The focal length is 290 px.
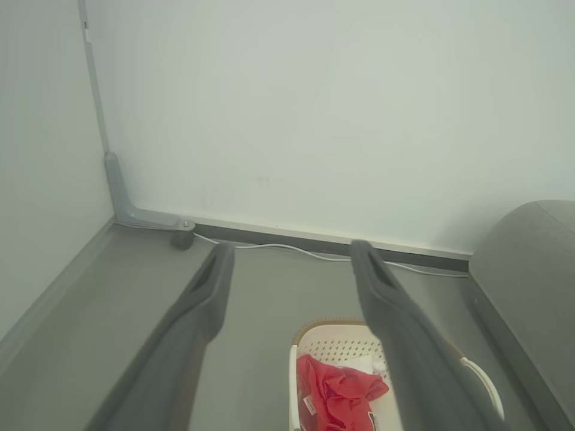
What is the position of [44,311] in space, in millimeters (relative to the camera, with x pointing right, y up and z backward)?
(-494, -195, -582)

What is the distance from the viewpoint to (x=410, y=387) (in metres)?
0.06

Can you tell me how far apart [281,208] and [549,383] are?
678 mm

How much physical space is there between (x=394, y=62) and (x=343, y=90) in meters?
0.12

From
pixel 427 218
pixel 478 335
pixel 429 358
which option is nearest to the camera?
pixel 429 358

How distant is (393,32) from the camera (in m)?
0.58

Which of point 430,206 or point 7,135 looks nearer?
point 7,135

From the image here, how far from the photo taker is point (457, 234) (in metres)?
0.85

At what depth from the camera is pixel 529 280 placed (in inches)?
21.51

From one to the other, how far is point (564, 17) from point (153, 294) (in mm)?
1051

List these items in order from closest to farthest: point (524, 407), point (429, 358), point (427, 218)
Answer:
point (429, 358) → point (524, 407) → point (427, 218)

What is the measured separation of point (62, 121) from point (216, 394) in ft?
1.93

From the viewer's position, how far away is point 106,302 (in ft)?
2.11

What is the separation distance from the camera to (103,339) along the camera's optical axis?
56.7 cm

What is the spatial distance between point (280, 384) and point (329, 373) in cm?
11.8

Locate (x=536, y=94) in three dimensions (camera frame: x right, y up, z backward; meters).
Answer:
(0.560, 0.273, -0.625)

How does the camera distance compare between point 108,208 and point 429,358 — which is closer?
point 429,358

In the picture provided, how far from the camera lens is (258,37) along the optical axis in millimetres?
605

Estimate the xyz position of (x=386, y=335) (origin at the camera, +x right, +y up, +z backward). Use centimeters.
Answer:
(2.6, -3.1, -7.3)

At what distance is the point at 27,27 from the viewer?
457 millimetres

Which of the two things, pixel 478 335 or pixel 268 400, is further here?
pixel 478 335

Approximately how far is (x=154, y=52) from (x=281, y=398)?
73.4 centimetres

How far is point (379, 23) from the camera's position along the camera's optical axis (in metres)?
0.58
